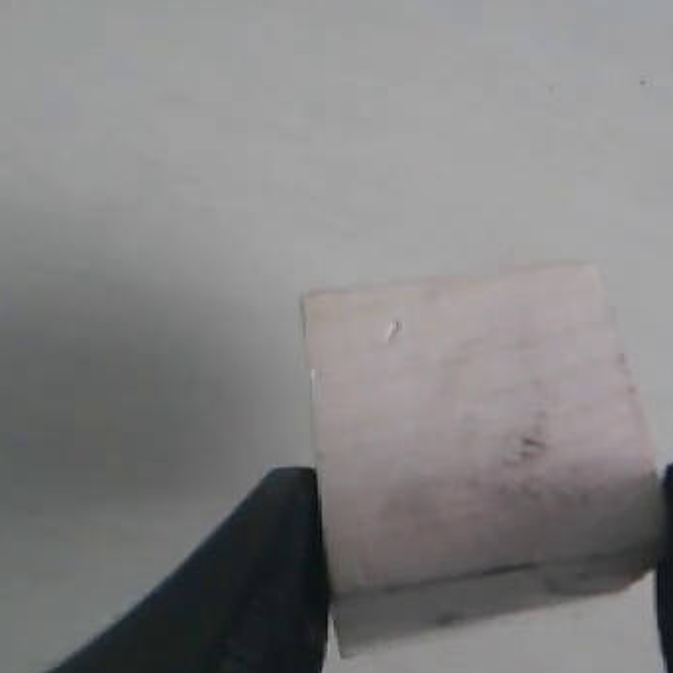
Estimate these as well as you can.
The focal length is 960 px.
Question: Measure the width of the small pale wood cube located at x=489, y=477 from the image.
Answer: Probably around 3.9 centimeters.

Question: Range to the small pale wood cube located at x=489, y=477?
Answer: It's 11.2 centimeters away.

